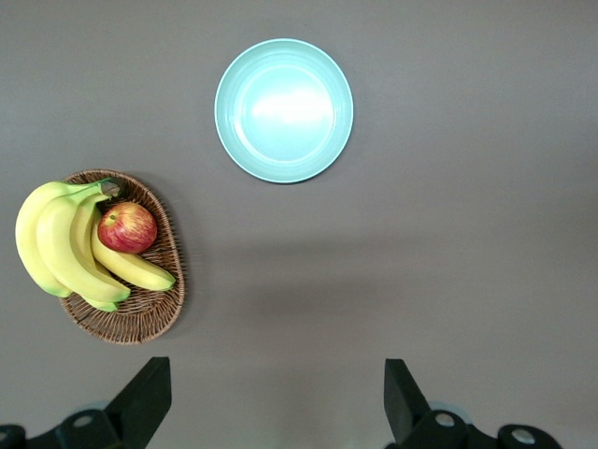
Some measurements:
(1) Find an apple and give the pixel. Not visible? Then just say "can't see it".
Solution: x=128, y=227
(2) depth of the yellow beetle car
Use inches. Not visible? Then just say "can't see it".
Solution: can't see it
(3) is the wicker basket further away than 40 in from cam
True or false? Not visible? Then just say "can't see it".
Solution: False.
(4) distance from camera to the point at x=377, y=69? Use inches.
Solution: From the viewpoint of this photo, the point at x=377, y=69 is 20.5 in away.
